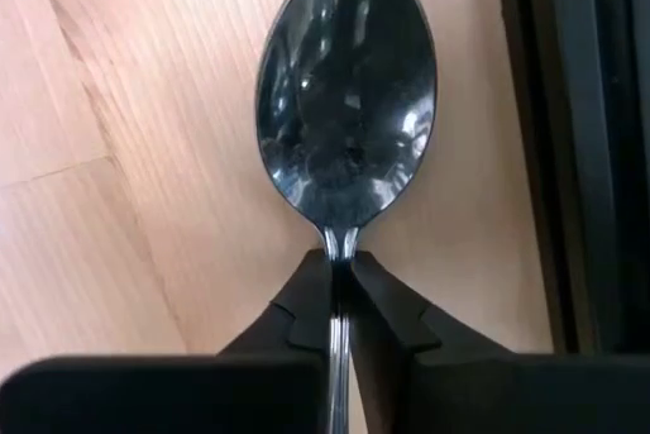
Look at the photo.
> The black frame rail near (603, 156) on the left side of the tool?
no
